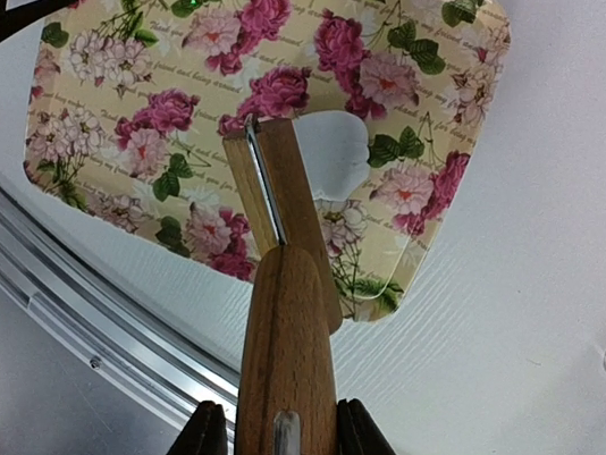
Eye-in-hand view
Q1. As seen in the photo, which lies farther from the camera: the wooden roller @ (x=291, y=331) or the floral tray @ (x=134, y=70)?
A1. The floral tray

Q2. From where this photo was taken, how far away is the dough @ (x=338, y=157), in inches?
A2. 8.9 in

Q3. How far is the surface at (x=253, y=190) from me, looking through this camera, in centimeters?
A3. 15.0 cm

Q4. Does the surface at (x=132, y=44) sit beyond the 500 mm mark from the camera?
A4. No

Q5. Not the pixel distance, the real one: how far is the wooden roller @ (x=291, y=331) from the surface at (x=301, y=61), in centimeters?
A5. 16.3 cm

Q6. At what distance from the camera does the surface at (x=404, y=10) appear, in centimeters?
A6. 19.4 cm

